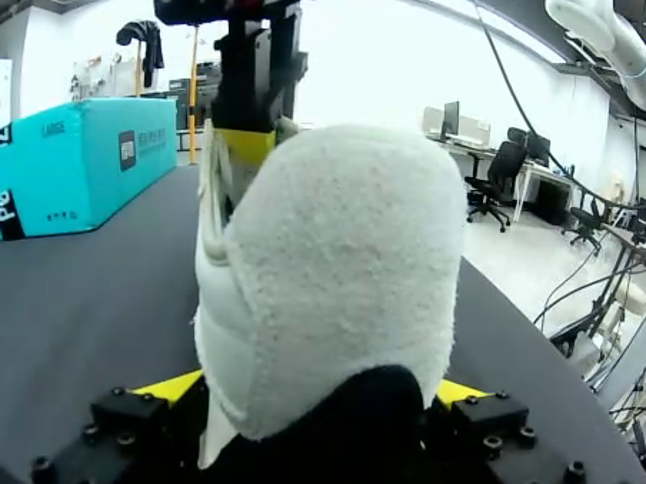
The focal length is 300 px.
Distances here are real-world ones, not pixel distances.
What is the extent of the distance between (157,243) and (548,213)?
15.000ft

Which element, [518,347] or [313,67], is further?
[313,67]

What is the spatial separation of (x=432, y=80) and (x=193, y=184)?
347.6 cm

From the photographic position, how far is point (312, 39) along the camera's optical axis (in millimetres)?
2604

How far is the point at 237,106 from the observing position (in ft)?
0.393

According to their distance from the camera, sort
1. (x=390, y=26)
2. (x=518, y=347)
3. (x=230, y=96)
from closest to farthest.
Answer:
(x=230, y=96) → (x=518, y=347) → (x=390, y=26)

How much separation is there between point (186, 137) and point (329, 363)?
3173 mm

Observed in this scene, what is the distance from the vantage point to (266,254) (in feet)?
0.192

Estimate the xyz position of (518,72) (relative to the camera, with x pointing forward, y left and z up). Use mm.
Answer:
(2920, -2614, 2344)

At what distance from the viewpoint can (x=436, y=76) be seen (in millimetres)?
2996

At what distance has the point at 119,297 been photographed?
0.585 feet

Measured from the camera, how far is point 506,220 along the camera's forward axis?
299.5cm

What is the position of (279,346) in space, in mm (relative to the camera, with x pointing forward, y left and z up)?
(59, 9, -21)

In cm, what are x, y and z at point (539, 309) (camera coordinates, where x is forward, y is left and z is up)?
(153.1, -139.8, -38.7)

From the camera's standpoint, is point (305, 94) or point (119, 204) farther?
point (305, 94)

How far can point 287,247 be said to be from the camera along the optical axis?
58 mm

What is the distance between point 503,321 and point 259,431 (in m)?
0.204

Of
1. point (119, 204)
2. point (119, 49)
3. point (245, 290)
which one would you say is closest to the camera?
point (245, 290)

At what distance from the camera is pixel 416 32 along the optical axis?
2.729 m

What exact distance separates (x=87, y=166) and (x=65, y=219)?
72 mm

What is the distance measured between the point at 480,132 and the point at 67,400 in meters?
4.116

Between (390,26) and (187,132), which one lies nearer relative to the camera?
(187,132)

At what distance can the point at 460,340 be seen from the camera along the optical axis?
6.81 inches
